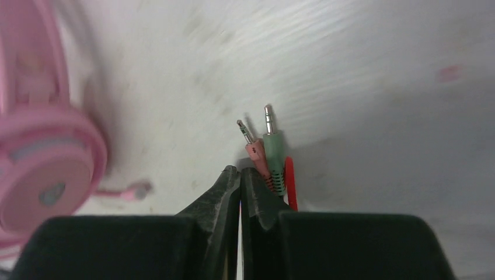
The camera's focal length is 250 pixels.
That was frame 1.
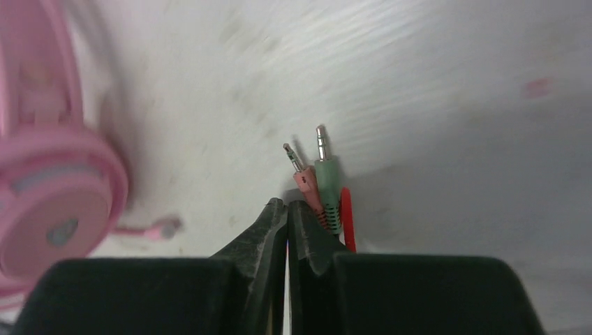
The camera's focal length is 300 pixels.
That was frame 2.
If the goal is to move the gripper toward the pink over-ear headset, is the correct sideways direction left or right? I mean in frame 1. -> Left
